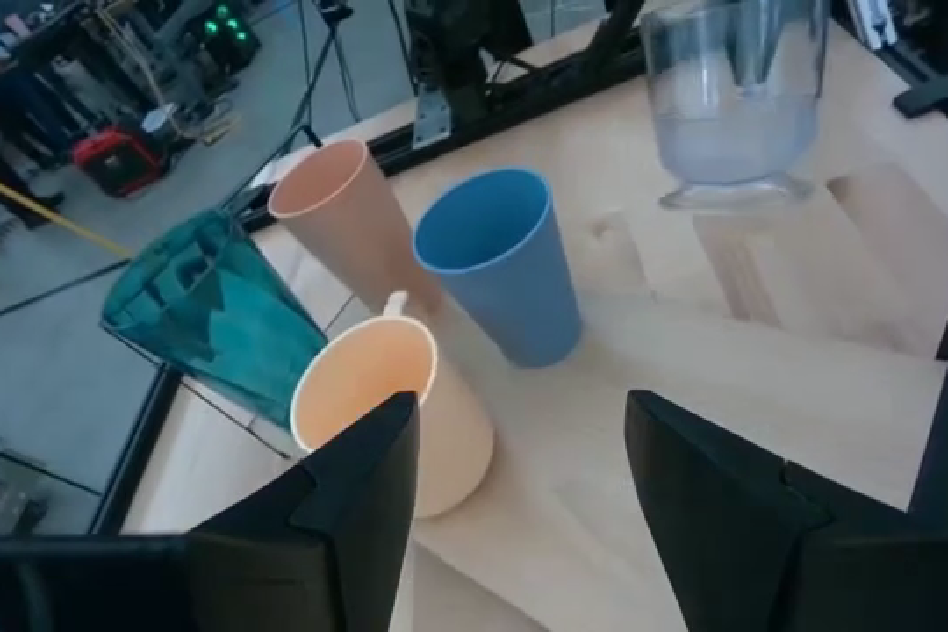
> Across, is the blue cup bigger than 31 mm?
Yes
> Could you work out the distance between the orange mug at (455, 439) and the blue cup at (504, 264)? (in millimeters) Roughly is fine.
91
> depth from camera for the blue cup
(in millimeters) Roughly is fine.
279
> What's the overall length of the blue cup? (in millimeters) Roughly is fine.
118
